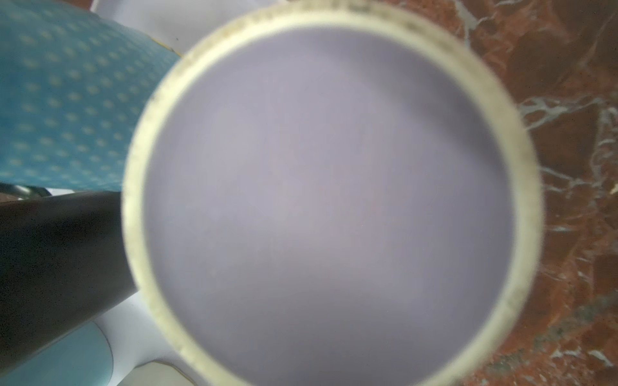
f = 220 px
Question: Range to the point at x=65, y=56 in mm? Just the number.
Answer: 66

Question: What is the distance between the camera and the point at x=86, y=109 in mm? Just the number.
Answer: 72

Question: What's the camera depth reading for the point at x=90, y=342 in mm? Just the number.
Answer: 187

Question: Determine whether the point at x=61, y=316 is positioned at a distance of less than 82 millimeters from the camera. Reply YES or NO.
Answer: NO

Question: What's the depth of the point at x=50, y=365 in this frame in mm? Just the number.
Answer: 163

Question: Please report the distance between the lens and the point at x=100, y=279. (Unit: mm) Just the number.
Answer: 128

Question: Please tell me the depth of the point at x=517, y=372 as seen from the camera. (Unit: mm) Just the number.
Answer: 144

